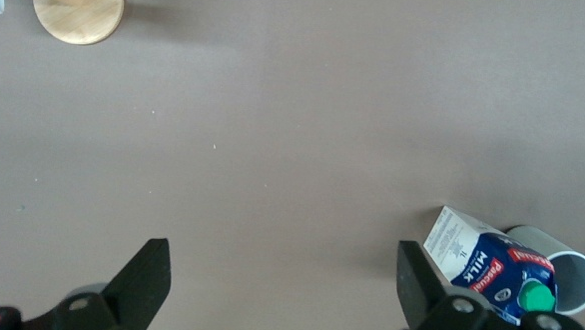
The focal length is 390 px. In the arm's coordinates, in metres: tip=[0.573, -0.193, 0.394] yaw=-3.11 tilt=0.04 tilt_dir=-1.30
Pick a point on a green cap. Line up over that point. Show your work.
Green cap: at (536, 297)
Spot straight below the gripper: (303, 146)
Error right in the image: about 0.232 m
Error up in the image: about -0.129 m
Image right, in the arm's axes = (cos(yaw), sin(yaw)) = (cos(-3.11), sin(-3.11)) = (-1.000, -0.032)
Image up, in the arm's axes = (-sin(yaw), cos(yaw)) = (0.032, -1.000)
Move = error right * image right + error up * image up = 0.232 * (-1.000, -0.032) + (-0.129) * (0.032, -1.000) = (-0.236, 0.122) m
Target = tip + move = (0.573, -0.193) + (-0.236, 0.122) = (0.337, -0.071) m
Length of the move = sqrt((-0.236)^2 + 0.122^2) = 0.266 m
Lined up to begin with (within 0.02 m)? 0.266 >= 0.02, so no
